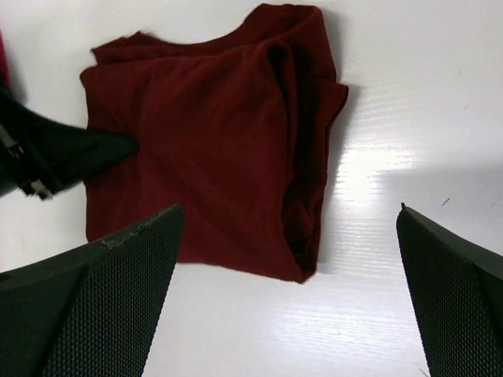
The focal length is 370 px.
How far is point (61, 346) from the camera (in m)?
0.076
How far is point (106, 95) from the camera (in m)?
0.365
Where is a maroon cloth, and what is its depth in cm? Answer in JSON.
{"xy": [229, 114], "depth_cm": 30.8}
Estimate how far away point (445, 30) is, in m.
0.262
